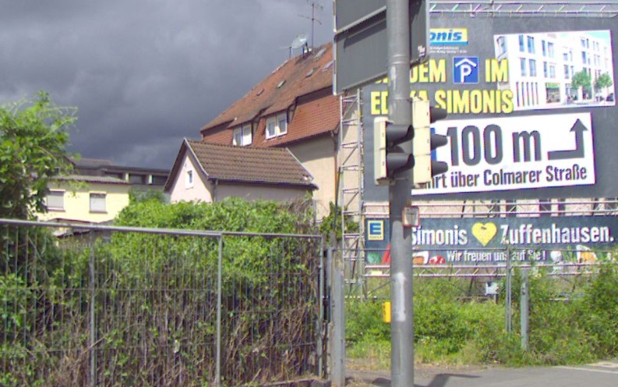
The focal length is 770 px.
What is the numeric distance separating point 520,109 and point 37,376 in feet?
44.8

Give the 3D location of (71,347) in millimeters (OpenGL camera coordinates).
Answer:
(-2401, -1479, -7472)

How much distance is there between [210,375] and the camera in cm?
873

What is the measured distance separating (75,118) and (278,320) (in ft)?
11.6

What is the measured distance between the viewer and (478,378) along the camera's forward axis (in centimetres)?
1136

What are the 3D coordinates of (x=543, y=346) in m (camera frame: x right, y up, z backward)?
(4.01, -2.57, -13.93)

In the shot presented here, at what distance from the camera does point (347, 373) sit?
11583mm

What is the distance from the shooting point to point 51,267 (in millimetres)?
8051

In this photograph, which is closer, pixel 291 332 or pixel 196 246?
pixel 196 246

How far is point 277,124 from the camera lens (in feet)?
136

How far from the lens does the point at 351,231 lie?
17.9 m

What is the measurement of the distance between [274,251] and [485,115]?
31.7ft

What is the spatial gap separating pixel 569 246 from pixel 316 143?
845 inches

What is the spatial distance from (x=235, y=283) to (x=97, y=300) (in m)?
2.02

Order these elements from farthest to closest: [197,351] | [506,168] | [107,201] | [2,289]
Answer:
[107,201], [506,168], [197,351], [2,289]

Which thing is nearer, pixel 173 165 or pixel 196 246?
pixel 196 246

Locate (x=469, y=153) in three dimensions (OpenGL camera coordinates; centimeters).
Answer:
(349, 81, -1802)

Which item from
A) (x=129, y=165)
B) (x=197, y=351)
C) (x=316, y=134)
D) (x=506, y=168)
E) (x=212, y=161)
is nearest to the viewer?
(x=197, y=351)

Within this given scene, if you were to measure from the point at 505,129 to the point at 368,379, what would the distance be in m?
8.90

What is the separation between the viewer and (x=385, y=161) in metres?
7.61

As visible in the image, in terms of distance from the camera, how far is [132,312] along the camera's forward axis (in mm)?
8155

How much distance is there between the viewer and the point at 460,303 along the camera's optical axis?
1615 centimetres

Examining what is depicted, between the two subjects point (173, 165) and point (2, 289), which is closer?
point (2, 289)
